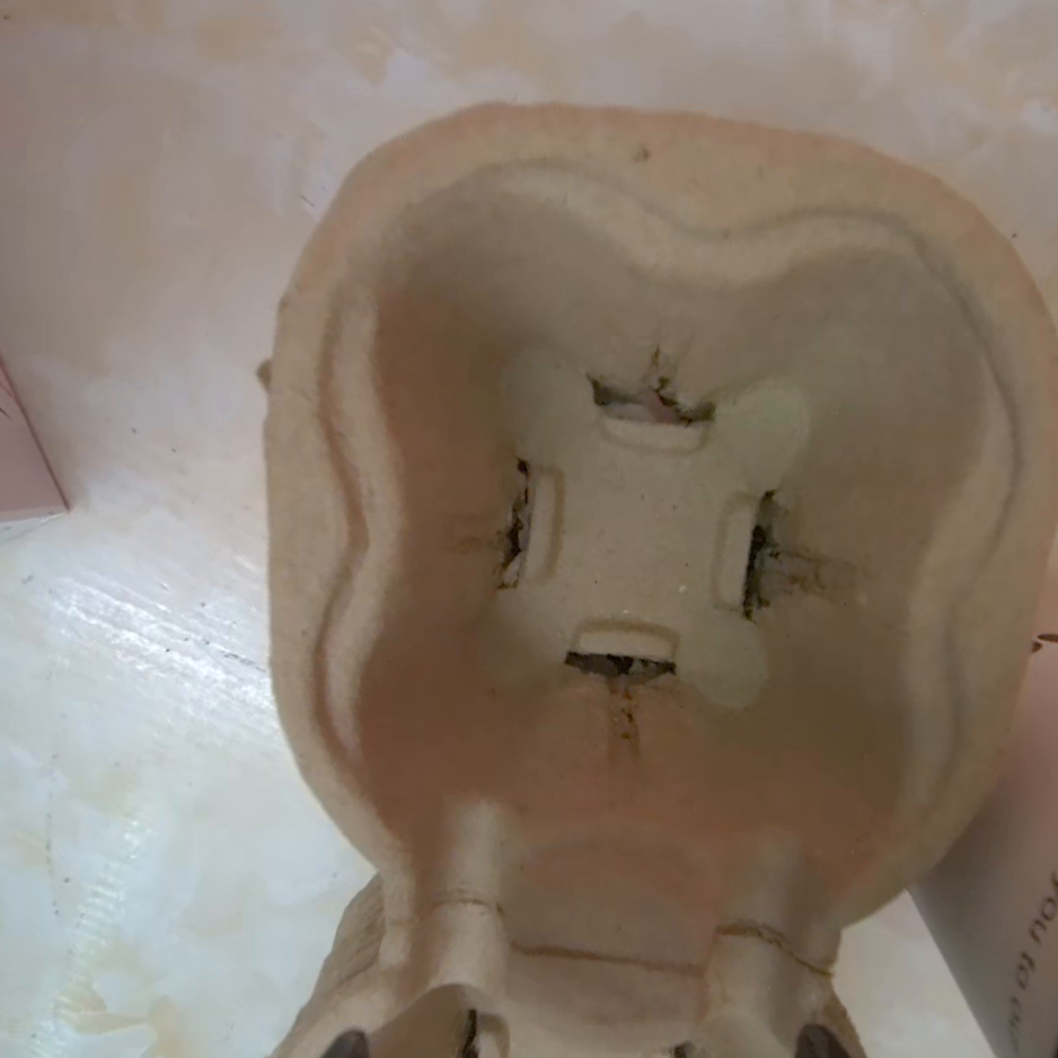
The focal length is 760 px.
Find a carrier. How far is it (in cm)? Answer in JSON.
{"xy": [657, 147], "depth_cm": 9.4}
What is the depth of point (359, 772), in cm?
11.0
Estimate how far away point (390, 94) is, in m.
0.16
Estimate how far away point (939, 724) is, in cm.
11.1
